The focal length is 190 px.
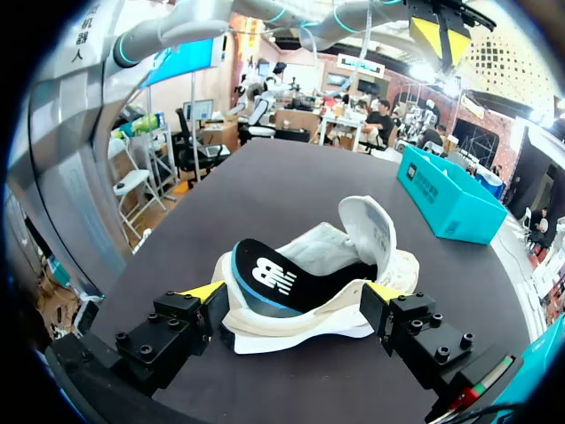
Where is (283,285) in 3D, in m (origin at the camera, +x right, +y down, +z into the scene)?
(0.001, 0.068, 0.164)

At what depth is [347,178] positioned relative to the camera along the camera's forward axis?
570 millimetres

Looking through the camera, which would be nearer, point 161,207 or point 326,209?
point 326,209

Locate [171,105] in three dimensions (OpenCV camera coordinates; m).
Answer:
(-1.785, -1.675, 2.214)

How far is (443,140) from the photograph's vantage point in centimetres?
273.6

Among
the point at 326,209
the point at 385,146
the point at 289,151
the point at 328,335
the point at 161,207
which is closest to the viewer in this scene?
the point at 328,335

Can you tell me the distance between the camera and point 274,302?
14.0cm

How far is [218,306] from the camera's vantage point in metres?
0.09

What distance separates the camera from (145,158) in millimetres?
1439

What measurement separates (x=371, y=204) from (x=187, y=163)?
1620mm

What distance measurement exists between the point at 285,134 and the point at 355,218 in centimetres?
253.6

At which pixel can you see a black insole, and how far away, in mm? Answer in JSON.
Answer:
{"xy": [264, 285], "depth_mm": 145}

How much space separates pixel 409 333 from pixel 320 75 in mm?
5456

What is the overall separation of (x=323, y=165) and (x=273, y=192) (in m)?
0.27

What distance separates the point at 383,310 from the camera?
7.3cm

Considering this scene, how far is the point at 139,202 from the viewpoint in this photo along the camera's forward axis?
157.9 cm

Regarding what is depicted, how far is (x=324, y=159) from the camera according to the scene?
690mm

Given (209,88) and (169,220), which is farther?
(209,88)
